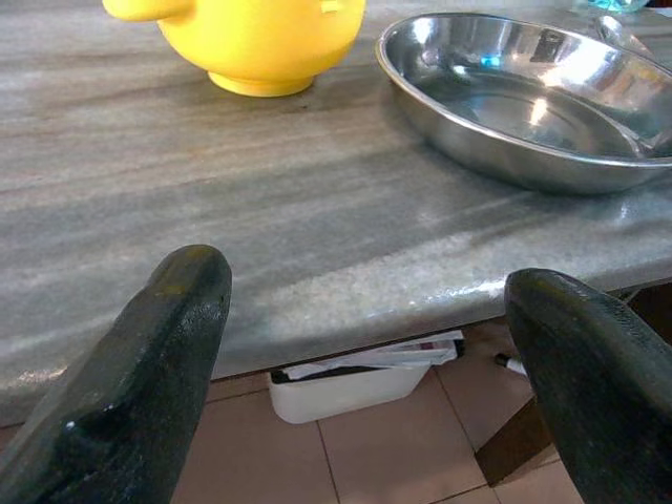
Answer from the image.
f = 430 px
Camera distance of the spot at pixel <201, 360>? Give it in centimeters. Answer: 8.0
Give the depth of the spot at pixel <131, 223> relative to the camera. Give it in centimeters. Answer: 14.7
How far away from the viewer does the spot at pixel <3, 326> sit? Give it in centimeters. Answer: 11.6
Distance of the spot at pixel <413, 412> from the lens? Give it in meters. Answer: 0.867
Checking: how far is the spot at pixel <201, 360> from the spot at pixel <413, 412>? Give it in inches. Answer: 33.9
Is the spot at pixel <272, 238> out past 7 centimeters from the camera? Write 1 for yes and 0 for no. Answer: 1
